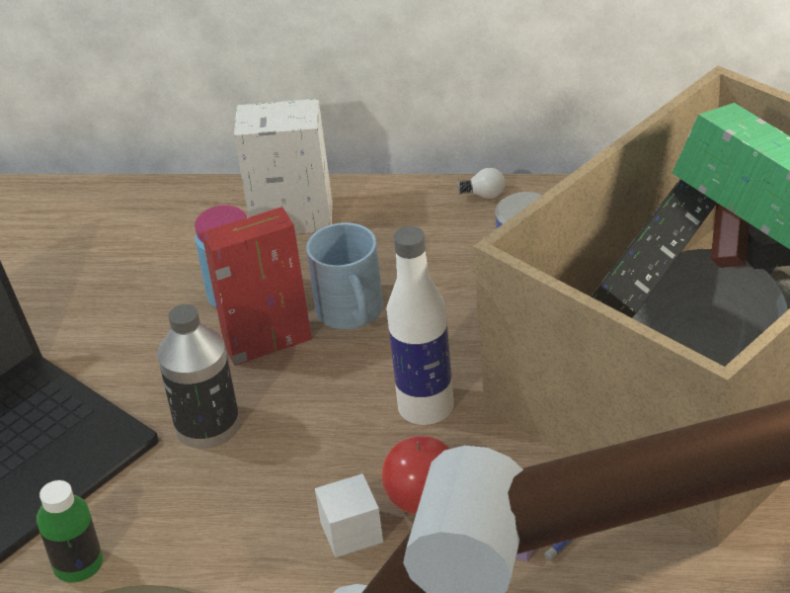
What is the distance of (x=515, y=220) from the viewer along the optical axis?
165.4cm

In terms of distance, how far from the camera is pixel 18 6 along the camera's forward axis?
2.057 metres

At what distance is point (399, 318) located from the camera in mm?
1673

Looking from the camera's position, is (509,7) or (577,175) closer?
(577,175)

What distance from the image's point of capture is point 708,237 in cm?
195.0

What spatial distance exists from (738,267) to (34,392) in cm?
77.2

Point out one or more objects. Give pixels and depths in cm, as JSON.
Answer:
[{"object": "box", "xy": [284, 161], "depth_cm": 195.5}]

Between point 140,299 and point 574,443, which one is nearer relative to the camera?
point 574,443

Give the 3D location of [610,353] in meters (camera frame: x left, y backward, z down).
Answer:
(-0.202, -1.561, 0.053)

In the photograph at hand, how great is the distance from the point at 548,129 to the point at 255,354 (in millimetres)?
498

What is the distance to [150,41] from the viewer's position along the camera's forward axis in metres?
2.068

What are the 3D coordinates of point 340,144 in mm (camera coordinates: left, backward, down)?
(70, -2139, -194)

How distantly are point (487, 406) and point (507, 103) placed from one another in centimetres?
46.8

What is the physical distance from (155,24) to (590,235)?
63.8 cm

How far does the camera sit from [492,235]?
164.0 cm

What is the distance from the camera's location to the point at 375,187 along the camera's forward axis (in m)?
2.084

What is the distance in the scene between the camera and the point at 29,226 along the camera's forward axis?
2.082 meters

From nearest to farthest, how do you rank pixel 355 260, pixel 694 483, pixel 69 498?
pixel 694 483
pixel 69 498
pixel 355 260
